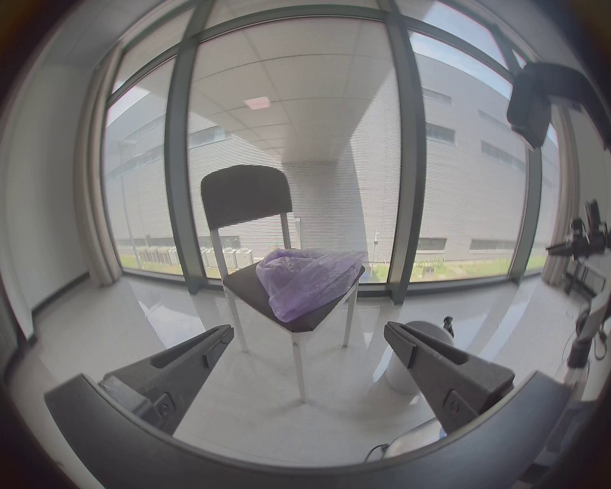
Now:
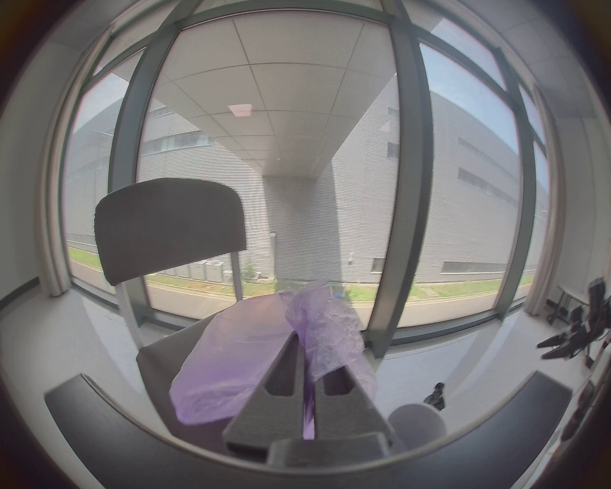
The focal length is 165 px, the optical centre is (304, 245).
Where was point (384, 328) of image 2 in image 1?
[399, 279]
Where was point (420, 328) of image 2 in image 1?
[433, 283]
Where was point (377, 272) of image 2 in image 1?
[391, 232]
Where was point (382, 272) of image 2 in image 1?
[395, 233]
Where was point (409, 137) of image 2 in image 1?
[406, 120]
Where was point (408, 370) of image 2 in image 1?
[423, 316]
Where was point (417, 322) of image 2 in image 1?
[431, 279]
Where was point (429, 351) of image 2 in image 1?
[443, 304]
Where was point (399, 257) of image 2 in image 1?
[406, 216]
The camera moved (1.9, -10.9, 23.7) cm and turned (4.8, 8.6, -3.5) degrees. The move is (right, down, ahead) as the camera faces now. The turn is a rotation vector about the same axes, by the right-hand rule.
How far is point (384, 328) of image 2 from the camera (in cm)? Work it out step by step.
Match in image 1: (399, 279)
Lens distortion: too large to triangulate
Depth ~ 72.2 cm
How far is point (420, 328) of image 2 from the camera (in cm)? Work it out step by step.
Match in image 1: (433, 283)
Lens distortion: too large to triangulate
Depth ~ 89.5 cm
